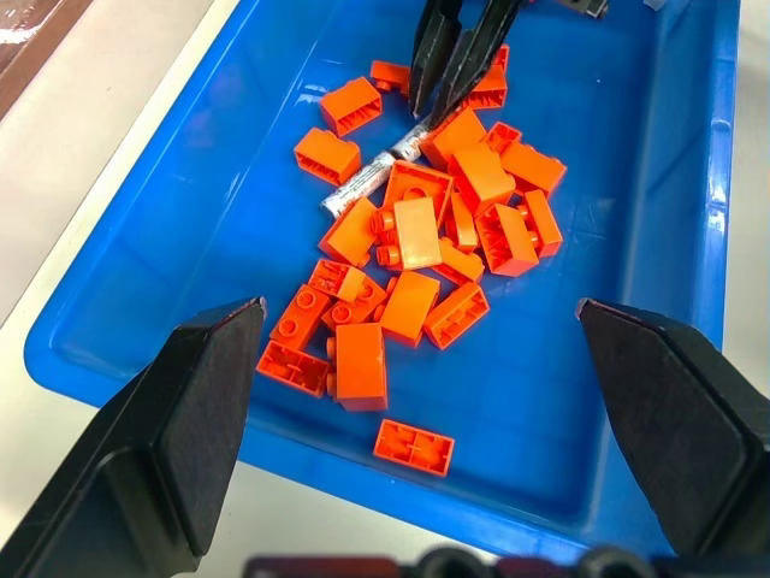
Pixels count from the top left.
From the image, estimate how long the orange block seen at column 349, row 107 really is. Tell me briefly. I make the orange block seen at column 349, row 107 about 1.3 inches.
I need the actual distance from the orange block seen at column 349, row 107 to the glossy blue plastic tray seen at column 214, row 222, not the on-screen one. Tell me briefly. Straight line: 3.7 inches.
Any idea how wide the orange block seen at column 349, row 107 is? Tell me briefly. Just about 0.9 inches.
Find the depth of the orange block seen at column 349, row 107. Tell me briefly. 10.2 inches or so.
